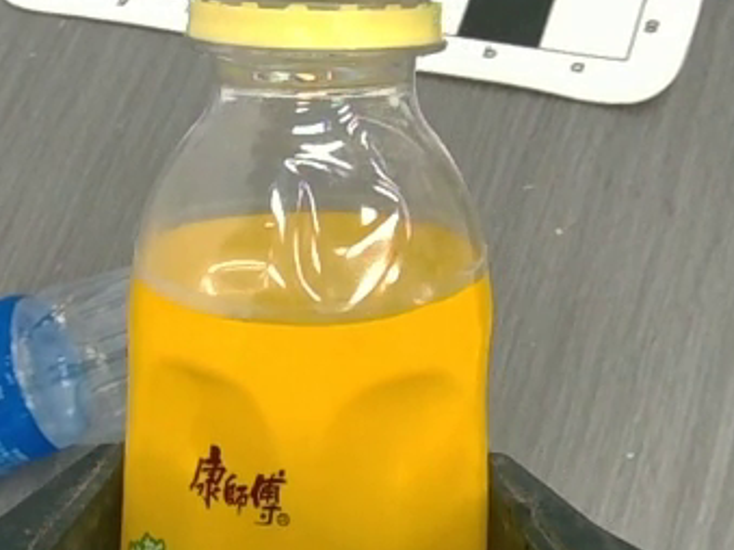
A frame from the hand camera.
Camera-wise, the point at (622,217) or the point at (418,131), which is closer?
(A) the point at (418,131)
(B) the point at (622,217)

(A) the point at (418,131)

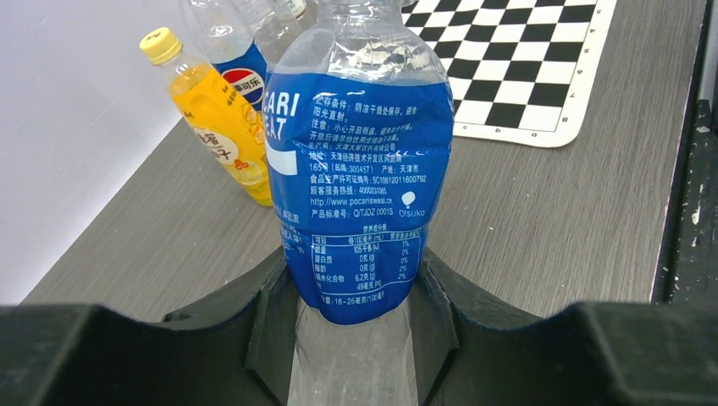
Camera-wise, the point at (130,120) or the point at (268,224), which is closer?
(A) the point at (130,120)
(B) the point at (268,224)

(B) the point at (268,224)

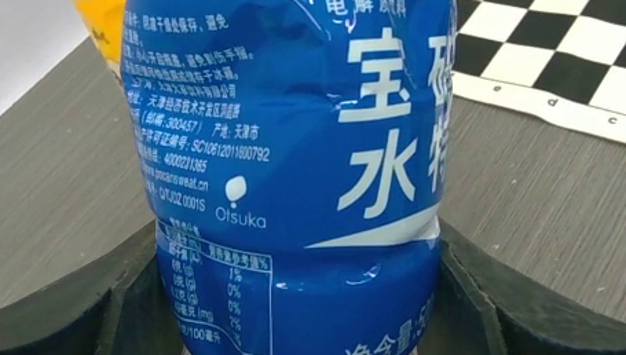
Camera-wise, the point at (606,25) or the point at (278,59), which is closer?
(A) the point at (606,25)
(B) the point at (278,59)

(B) the point at (278,59)

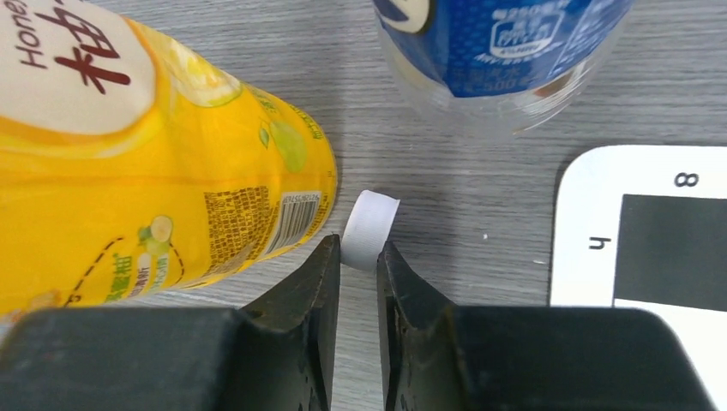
Camera-wise, the point at (114,92) or the point at (428,118), which is closer?
(A) the point at (428,118)
(B) the point at (114,92)

(B) the point at (114,92)

